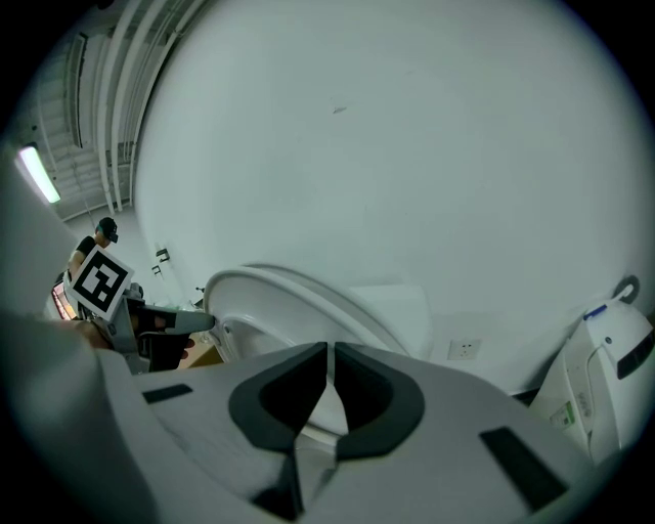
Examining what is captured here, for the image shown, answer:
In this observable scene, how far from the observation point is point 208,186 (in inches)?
17.45

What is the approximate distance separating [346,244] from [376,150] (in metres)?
0.190

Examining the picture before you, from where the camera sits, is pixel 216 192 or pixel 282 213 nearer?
pixel 282 213

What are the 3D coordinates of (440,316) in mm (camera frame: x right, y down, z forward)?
(255, 120, 303)

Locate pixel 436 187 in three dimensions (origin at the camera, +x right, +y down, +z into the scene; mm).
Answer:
(184, -133, 220)

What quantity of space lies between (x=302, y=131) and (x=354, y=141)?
0.120 m

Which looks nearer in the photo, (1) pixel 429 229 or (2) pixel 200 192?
(1) pixel 429 229

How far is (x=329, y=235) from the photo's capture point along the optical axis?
1.099 feet

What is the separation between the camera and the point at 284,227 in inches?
14.79

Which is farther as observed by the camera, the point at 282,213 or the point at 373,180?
the point at 282,213

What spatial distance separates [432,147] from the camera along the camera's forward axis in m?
0.196

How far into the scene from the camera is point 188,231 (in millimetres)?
609

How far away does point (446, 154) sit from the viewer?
190mm

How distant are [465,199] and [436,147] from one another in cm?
10.0

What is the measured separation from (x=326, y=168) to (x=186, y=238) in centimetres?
82.7

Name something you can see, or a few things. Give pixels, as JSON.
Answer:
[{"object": "wall socket", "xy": [466, 349]}]

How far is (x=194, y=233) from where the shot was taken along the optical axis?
587 mm

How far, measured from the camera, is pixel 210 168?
407mm
